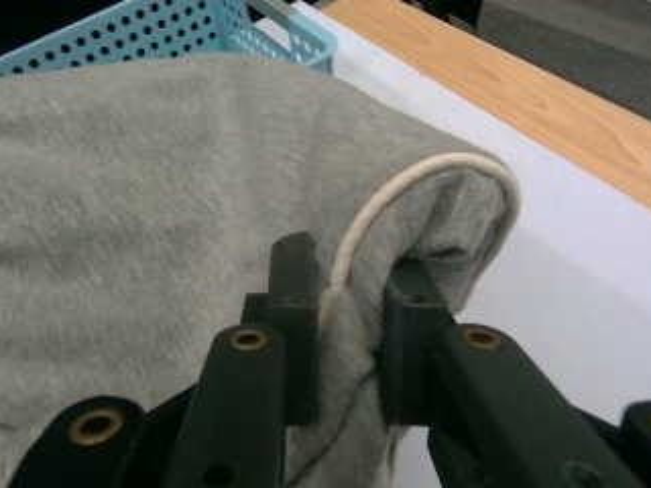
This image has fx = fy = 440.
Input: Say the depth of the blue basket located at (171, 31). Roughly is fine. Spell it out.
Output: forty-two centimetres
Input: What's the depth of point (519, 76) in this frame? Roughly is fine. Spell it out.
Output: forty-two centimetres
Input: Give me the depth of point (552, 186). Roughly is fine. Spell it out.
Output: thirty-two centimetres
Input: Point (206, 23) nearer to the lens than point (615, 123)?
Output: no
